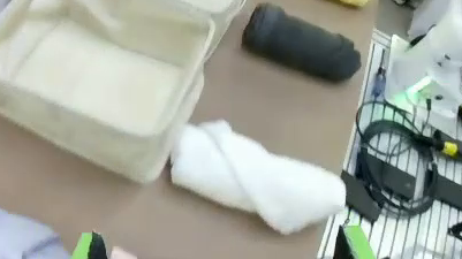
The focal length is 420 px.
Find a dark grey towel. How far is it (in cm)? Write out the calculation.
Pixel: (278, 36)
Endpoints: (293, 68), (313, 24)
Apparent size = sqrt((313 - 293)**2 + (68 - 24)**2) = 48 px
Physical size ~ 8.5 cm
Depth = focal length * physical size / apparent size = 420 * 8.5 / 48 = 74.4 cm
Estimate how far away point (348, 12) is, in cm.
85.1
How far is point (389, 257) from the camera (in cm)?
77.6
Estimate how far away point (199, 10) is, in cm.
57.1
